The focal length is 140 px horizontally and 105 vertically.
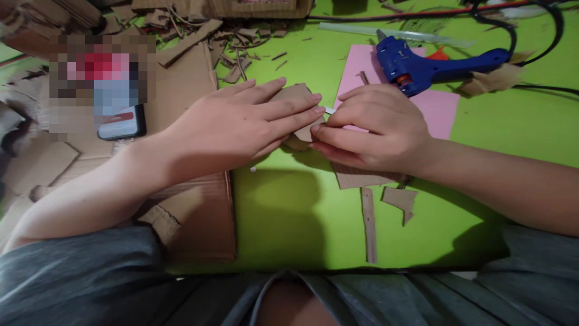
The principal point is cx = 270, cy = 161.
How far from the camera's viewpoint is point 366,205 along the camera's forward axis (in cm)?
18.4

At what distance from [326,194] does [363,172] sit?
6.3 cm

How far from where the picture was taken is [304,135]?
14.6 cm

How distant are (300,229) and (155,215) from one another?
0.218 meters

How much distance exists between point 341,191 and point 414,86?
0.194 m

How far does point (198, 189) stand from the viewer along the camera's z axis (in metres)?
0.212

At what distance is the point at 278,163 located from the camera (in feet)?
0.685

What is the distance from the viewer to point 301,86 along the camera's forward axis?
15.4cm

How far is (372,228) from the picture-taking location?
182mm

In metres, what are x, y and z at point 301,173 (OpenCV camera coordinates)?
(0.045, 0.023, 0.203)

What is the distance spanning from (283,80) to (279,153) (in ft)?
0.378

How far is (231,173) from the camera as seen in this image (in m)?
0.212

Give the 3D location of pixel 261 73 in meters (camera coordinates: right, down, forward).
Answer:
(-0.013, -0.182, 0.221)

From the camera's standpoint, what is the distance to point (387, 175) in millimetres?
185

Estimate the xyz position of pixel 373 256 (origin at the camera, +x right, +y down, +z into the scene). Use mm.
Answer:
(131, 160, 178)

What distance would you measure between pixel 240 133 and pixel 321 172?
0.468 feet

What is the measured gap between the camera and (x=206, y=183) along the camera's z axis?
211mm
